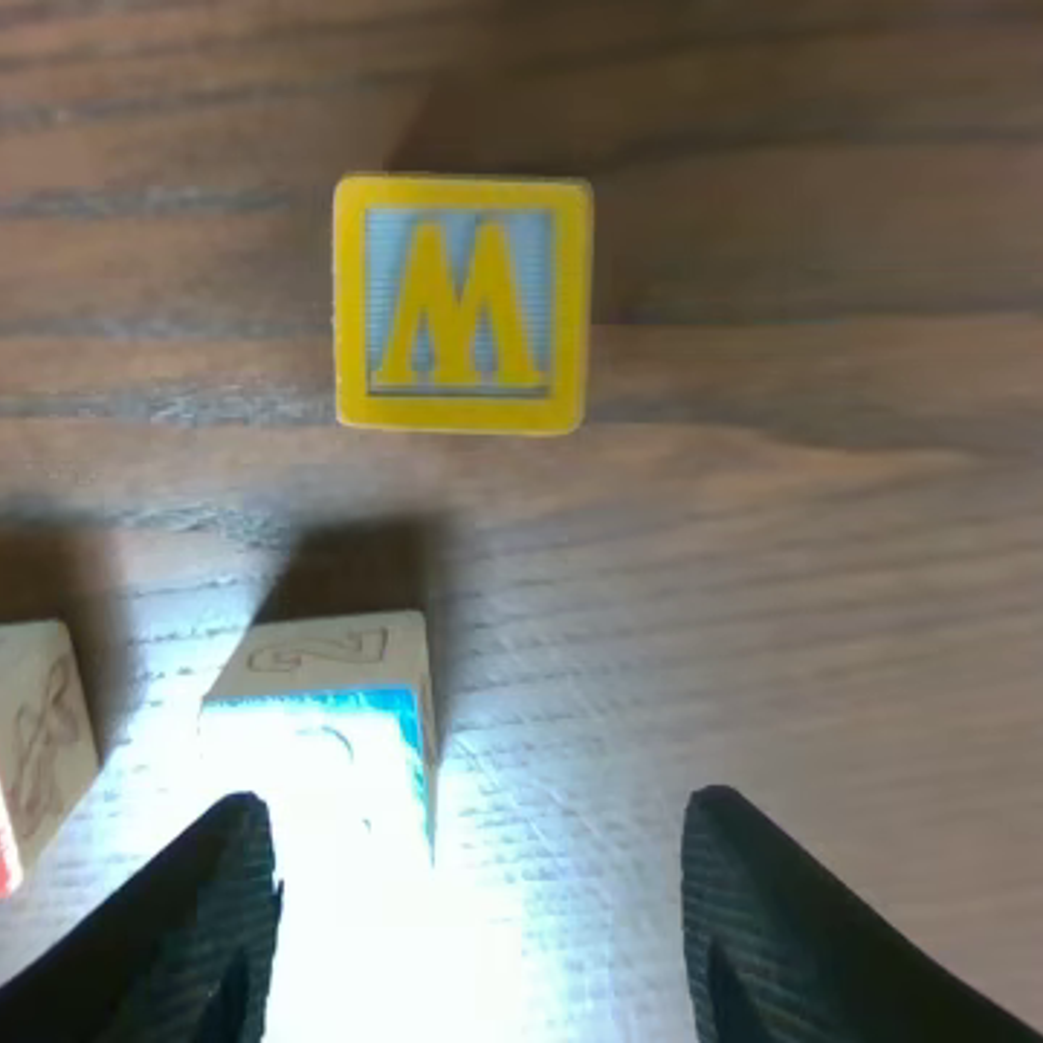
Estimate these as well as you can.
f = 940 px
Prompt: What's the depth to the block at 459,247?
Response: 112 millimetres

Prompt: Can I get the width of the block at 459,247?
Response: 30 millimetres

